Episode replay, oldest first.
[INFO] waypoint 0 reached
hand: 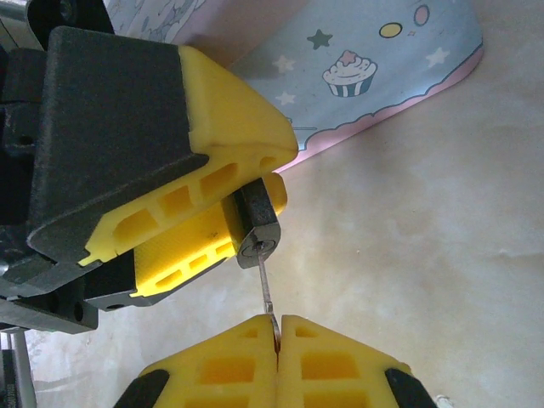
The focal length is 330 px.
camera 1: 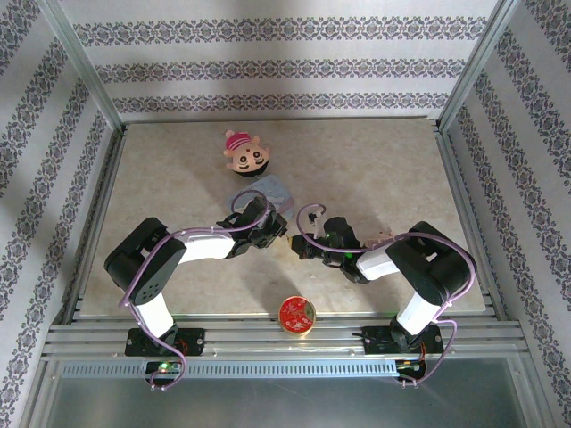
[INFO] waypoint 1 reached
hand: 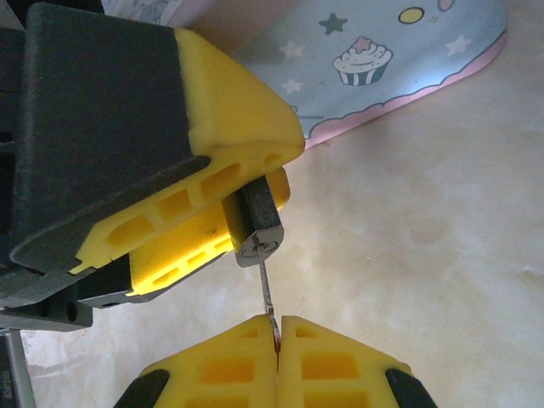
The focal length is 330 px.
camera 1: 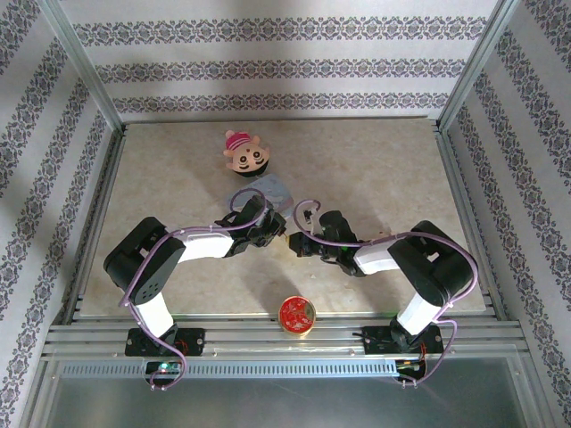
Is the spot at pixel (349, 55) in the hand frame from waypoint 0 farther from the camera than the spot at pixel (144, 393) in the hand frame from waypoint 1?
yes
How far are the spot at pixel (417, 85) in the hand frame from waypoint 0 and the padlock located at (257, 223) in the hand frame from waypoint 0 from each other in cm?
roughly 7.5 centimeters
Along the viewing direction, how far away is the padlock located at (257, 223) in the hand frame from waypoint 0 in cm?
roughly 9.7 centimeters
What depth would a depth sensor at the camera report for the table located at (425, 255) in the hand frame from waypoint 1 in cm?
roughly 10.0 centimeters
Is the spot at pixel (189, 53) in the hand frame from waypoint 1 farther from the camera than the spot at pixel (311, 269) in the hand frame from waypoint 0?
no
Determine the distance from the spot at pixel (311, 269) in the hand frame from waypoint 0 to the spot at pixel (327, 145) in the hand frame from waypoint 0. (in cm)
roughly 5.3 centimeters
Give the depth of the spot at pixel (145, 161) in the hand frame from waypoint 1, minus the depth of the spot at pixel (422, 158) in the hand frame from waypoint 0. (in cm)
-4.6 centimeters
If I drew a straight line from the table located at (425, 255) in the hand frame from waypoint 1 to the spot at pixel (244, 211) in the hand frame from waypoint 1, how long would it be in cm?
roughly 5.6 centimeters
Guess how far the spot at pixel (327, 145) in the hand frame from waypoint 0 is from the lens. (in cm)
roughly 14.4 centimeters
